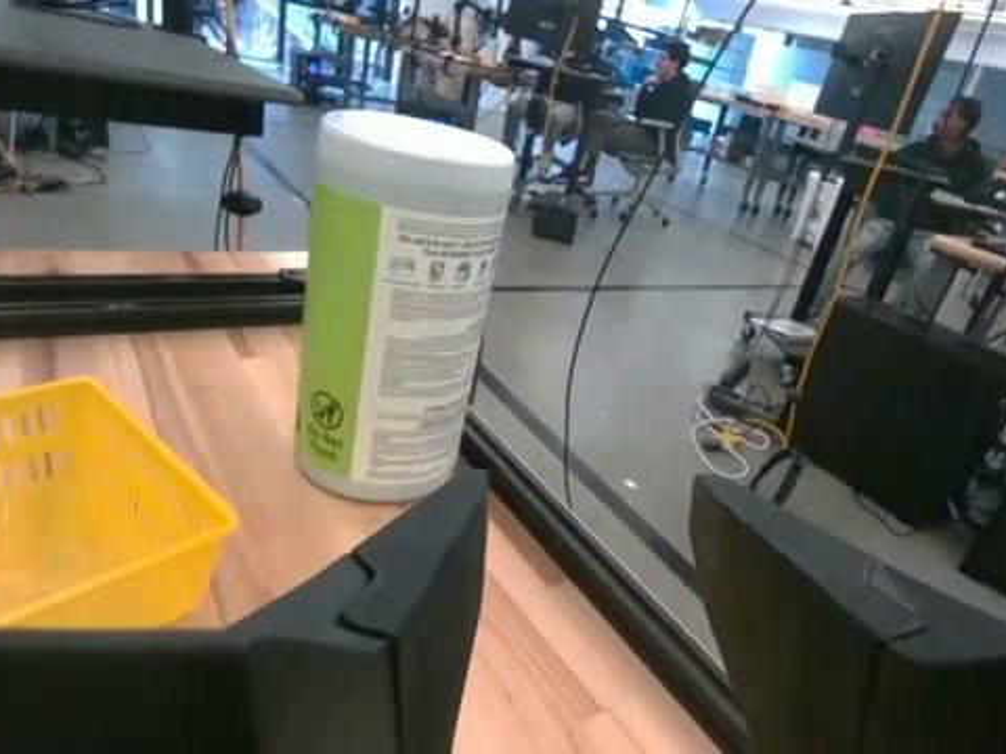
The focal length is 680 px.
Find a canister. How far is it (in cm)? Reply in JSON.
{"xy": [401, 304], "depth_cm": 35.7}
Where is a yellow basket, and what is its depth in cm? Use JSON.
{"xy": [22, 493], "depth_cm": 35.1}
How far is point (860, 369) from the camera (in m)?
2.155
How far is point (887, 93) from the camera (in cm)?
234.1
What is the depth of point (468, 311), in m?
0.378
